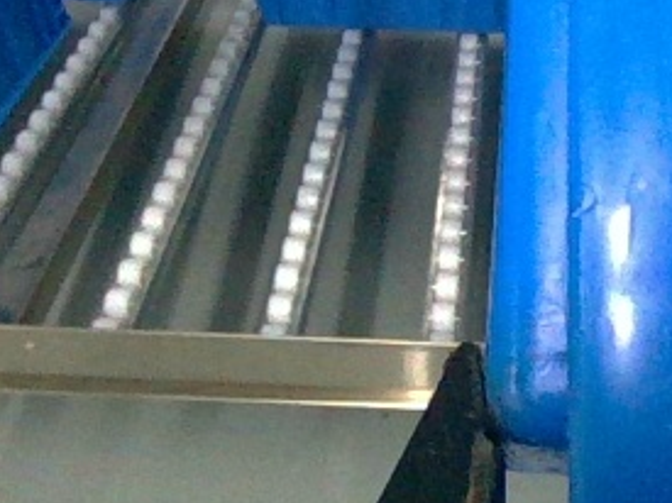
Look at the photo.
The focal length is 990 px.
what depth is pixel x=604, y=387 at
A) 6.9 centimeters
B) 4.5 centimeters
A
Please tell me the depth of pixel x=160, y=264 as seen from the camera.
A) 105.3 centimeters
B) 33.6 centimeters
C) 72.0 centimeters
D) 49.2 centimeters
A
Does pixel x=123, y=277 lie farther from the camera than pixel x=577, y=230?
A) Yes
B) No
A
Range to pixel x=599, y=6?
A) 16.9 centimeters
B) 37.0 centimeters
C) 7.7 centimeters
C
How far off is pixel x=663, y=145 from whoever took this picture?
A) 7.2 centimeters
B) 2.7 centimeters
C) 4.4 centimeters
A
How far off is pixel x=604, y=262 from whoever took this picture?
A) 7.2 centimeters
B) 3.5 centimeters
A
